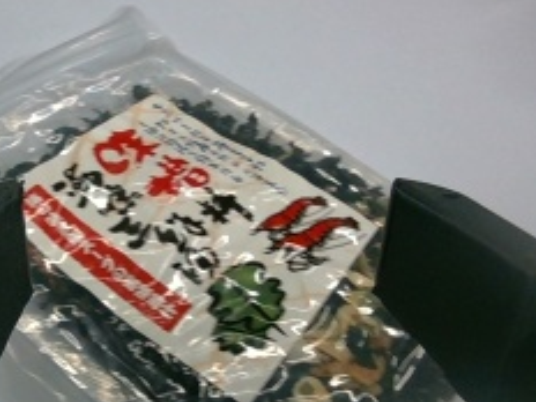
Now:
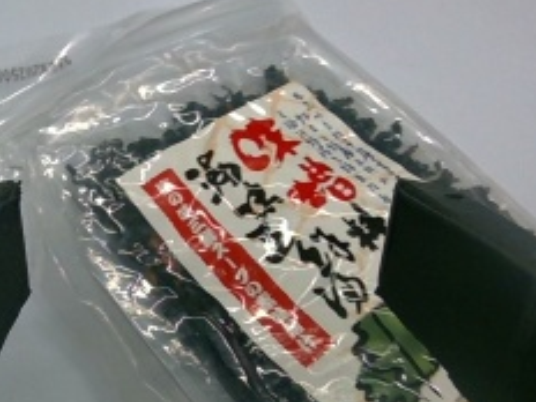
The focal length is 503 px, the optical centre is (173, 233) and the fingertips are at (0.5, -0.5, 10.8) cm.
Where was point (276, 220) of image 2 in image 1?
[136, 212]
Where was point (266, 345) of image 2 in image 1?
[131, 318]
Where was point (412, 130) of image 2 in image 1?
[268, 120]
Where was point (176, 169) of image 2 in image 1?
[44, 184]
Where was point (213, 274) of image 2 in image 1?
[82, 267]
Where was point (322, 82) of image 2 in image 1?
[184, 91]
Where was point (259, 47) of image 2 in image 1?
[123, 71]
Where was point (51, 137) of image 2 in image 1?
out of view
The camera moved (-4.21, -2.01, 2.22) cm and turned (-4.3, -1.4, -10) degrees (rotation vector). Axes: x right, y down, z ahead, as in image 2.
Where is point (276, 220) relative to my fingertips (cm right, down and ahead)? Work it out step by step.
In image 1: (136, 212)
Lens distortion: small
Without the rotation = (136, 212) rotated by (4.3, 1.4, 10) degrees = (156, 169)
Disparity in x = 156 − 276 = -120 px
Pixels from centre = 156 − 173 = -17 px
Depth = (focal length × move right − pixels from centre × move ahead) / disparity = (503 × (-4.21) − (-17) × 2.22) / (-120) = (-2117.63 − (-37.74)) / (-120) = -2079.89 / (-120) = 17.3 cm
Right of the camera = (x − centre x) × depth / focal length = (276 − 173) × 17.3 / 503 = 3.5 cm
Down from the camera = (y − centre y) × depth / focal length = (220 − 233) × 17.3 / 503 = -0.4 cm
Offset = (right, down, depth) − fingertips = (3.5, -0.4, 17.3) − (0.5, -0.5, 10.8) = (3.0, 0.1, 6.5) cm
Is that point where the fingertips would close? no
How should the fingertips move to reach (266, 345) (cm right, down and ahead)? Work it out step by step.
In image 1: (131, 318)
Lens distortion: small
Without the rotation = (131, 318) rotated by (4.3, 1.4, 10) degrees = (133, 272)
Disparity in x = 133 − 266 = -133 px
Pixels from centre = 133 − 173 = -40 px
Depth = (focal length × move right − pixels from centre × move ahead) / disparity = (503 × (-4.21) − (-40) × 2.22) / (-133) = (-2117.63 − (-88.8)) / (-133) = -2028.83 / (-133) = 15.3 cm
Right of the camera = (x − centre x) × depth / focal length = (266 − 173) × 15.3 / 503 = 2.8 cm
Down from the camera = (y − centre y) × depth / focal length = (345 − 233) × 15.3 / 503 = 3.4 cm
Offset = (right, down, depth) − fingertips = (2.8, 3.4, 15.3) − (0.5, -0.5, 10.8) = (2.3, 3.9, 4.5) cm
Is that point where the fingertips would close? no
